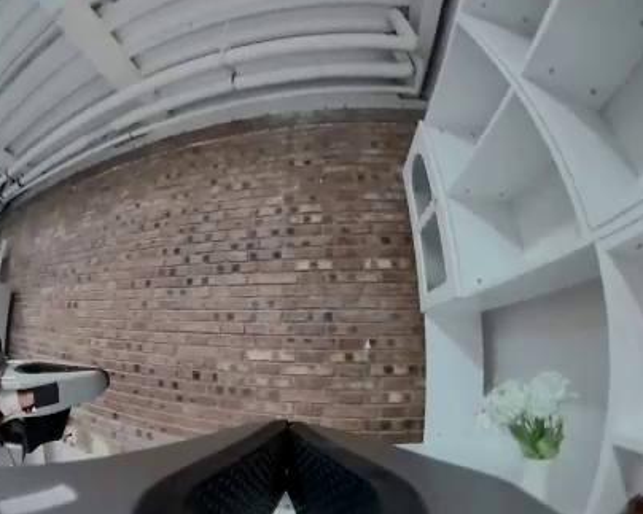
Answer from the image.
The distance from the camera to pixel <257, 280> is 105.6 centimetres.
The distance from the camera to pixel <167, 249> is 113.1 centimetres.
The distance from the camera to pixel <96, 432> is 77.0 centimetres.
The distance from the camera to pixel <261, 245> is 111.3 centimetres.
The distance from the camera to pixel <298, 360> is 93.1 centimetres.
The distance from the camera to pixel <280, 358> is 93.6 centimetres.
